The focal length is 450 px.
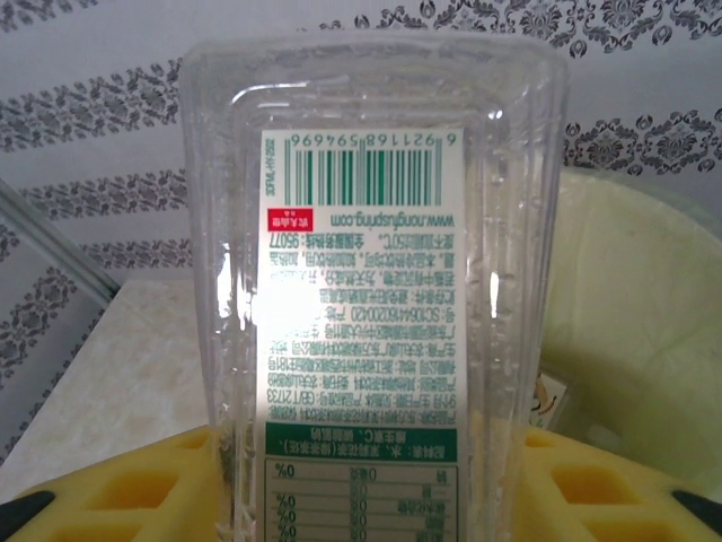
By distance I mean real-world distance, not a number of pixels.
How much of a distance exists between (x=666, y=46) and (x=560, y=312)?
0.230m

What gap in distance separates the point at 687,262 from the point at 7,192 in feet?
2.967

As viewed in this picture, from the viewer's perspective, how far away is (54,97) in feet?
1.792

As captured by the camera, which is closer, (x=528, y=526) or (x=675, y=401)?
(x=528, y=526)

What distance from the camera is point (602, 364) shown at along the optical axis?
1.267 feet

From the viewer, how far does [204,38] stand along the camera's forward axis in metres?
0.443

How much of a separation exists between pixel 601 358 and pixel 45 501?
411mm

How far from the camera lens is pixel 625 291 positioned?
1.041 ft

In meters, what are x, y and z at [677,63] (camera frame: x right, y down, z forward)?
(0.260, -0.174, 0.361)

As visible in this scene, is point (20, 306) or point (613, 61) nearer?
point (613, 61)

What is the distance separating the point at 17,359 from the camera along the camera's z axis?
75.3 cm

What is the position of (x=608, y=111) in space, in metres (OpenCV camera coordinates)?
(0.228, -0.151, 0.404)

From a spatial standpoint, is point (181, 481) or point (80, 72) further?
point (80, 72)

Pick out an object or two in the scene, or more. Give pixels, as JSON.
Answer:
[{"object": "clear bottle", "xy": [371, 281]}]

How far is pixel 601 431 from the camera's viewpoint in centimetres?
42.2

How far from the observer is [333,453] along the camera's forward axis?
0.070 metres

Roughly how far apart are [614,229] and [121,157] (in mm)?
601

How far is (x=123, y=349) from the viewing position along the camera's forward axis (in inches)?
29.78
